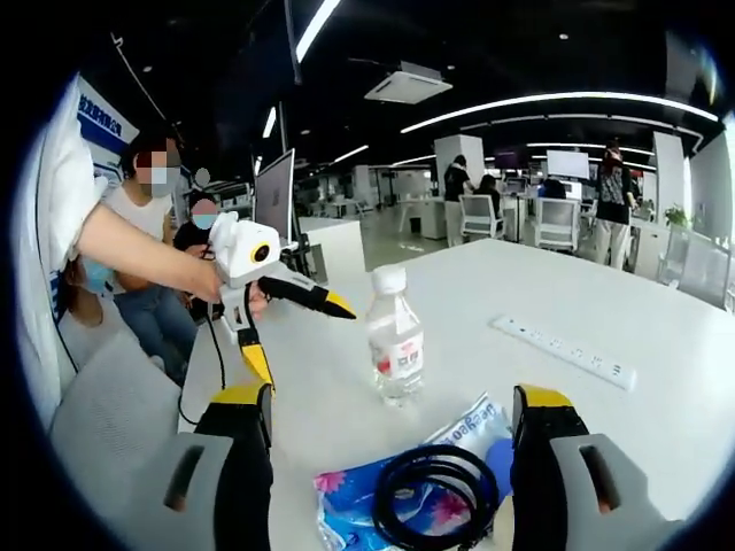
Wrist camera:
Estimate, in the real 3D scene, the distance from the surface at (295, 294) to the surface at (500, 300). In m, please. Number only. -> 0.423
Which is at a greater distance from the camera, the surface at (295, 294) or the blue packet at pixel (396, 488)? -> surface at (295, 294)
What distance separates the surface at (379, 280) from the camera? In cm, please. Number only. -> 22.4
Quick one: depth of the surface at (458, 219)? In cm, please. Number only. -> 321.0
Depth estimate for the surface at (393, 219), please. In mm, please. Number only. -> 5002
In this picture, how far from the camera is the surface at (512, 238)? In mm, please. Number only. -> 3263
